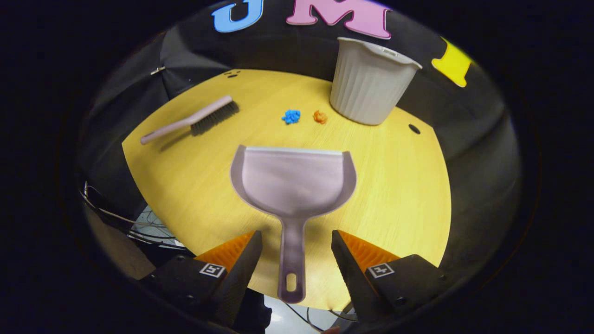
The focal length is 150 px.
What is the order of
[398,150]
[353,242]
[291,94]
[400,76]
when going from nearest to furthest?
[353,242]
[400,76]
[398,150]
[291,94]

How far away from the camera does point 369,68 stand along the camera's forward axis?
21.4 cm

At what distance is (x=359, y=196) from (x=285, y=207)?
132 millimetres

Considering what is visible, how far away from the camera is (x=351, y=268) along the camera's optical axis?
0.080 m

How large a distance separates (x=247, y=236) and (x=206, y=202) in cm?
14.4

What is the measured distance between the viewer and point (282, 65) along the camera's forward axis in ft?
1.846

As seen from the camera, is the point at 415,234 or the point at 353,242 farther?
the point at 415,234

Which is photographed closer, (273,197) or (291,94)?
(273,197)

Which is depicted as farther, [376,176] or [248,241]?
[376,176]

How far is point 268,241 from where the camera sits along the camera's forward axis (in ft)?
0.637

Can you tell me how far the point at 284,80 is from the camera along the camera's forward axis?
53.5 cm

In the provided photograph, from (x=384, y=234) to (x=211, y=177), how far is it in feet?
1.111

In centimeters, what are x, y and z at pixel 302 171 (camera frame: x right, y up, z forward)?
(0.9, -0.2, 26.3)

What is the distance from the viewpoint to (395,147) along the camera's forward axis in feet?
1.080

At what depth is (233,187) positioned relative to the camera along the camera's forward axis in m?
0.206

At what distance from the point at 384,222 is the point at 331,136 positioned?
0.794 ft

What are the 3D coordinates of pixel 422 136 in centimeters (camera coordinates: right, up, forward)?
(44.9, 14.0, 38.2)

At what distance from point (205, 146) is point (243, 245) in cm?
28.3

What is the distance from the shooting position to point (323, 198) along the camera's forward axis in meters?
0.238

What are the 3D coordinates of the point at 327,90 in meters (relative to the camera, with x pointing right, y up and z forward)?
(0.114, 0.352, 0.489)

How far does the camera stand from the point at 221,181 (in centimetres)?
24.7

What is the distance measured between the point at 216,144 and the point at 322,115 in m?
0.269

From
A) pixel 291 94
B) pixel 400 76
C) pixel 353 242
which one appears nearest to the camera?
pixel 353 242
